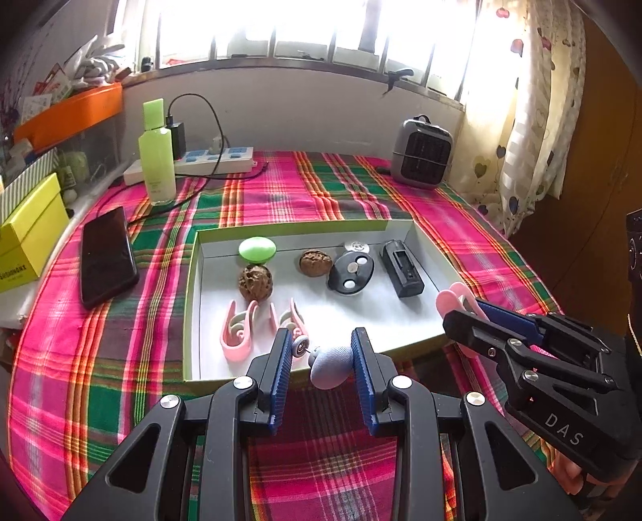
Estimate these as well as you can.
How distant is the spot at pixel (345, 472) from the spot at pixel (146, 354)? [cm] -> approximately 16.9 cm
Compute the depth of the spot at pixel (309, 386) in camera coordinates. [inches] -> approximately 6.3 in
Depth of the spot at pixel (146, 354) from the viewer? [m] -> approximately 0.152 m
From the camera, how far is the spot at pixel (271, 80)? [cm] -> approximately 43.1 cm
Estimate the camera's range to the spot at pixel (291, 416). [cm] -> approximately 14.4 cm
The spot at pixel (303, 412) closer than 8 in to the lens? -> yep
